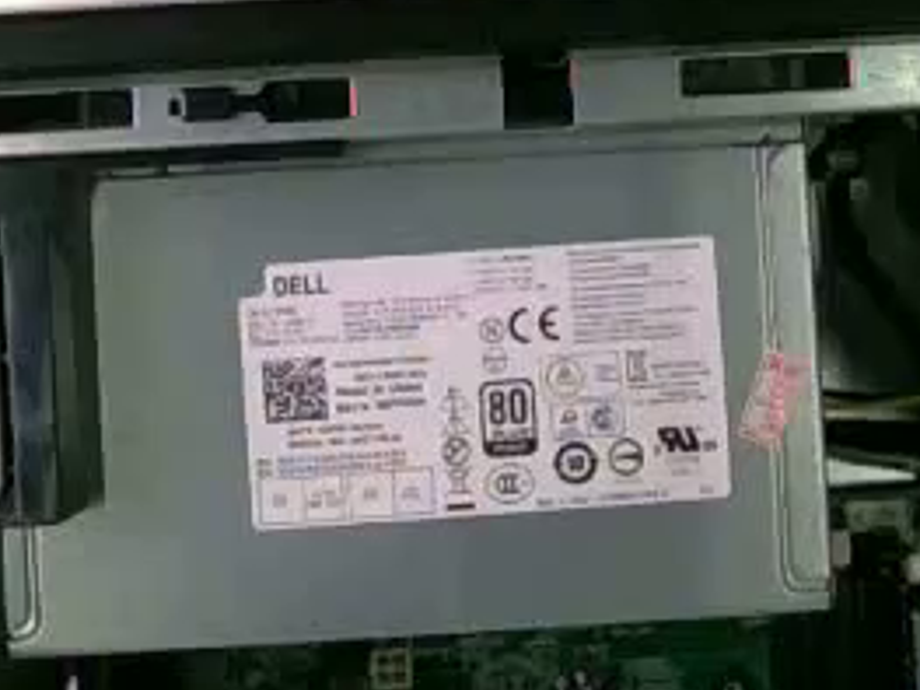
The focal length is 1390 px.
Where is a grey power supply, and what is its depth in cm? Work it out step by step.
Pixel: (473, 383)
Opposite edges: (101, 407), (807, 366)
Span in pixels = √((807 − 101)² + (407 − 366)²) = 707 px
Real span ≈ 11.4 cm
Distance = focal length × real span ÷ span in pixels = 1390 × 11.4 ÷ 707 = 22.4 cm
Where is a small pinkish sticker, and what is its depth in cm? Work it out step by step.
Pixel: (778, 390)
Opposite edges: (758, 442), (789, 356)
Span in pixels = √((789 − 758)² + (442 − 356)²) = 91 px
Real span ≈ 1.5 cm
Distance = focal length × real span ÷ span in pixels = 1390 × 1.5 ÷ 91 = 22.9 cm
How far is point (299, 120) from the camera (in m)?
0.215
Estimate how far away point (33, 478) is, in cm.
21.3
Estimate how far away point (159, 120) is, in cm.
21.5
